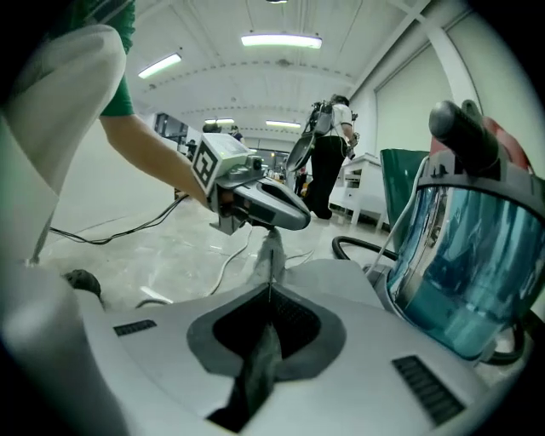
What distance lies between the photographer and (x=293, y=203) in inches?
7.26

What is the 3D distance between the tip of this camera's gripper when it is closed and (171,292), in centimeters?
28.0

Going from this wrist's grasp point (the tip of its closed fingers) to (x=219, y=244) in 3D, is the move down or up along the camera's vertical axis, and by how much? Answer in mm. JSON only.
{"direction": "down", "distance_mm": 45}

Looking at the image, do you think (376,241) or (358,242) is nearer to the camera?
(358,242)

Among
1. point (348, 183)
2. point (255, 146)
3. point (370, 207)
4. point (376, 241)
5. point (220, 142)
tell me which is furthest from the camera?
point (255, 146)

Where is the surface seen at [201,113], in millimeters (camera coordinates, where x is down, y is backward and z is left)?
(-4054, -3689, 2679)

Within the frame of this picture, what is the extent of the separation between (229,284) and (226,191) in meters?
0.244

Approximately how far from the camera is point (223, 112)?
12.240 feet

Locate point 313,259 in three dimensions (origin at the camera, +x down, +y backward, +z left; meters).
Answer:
(0.154, -0.482, -0.165)

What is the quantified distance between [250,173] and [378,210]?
173.9 centimetres

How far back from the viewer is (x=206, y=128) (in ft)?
5.173

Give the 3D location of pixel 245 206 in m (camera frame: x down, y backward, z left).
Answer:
(-0.019, -0.175, 0.036)

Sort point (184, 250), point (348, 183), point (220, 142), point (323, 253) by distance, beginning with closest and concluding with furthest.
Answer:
point (220, 142), point (184, 250), point (323, 253), point (348, 183)

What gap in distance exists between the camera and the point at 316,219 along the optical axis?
127.0 cm

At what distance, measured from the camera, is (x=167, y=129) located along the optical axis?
5.084m

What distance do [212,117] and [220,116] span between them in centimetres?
38.4

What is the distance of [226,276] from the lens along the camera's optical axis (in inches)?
12.88

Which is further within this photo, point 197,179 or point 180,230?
point 180,230

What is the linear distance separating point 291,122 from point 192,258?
5190mm

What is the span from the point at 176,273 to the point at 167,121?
8.982 m

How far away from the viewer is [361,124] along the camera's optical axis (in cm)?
180.7

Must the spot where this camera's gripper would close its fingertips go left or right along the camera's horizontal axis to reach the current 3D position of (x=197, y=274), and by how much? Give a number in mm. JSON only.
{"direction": "left", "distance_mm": 196}

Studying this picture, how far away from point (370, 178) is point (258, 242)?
4.804 feet

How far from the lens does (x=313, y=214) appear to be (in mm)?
1561

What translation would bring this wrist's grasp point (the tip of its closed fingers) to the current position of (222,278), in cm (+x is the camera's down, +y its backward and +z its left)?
(10.3, -20.7, 12.4)

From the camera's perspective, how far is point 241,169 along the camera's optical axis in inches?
6.99

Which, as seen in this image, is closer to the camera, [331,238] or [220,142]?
[220,142]
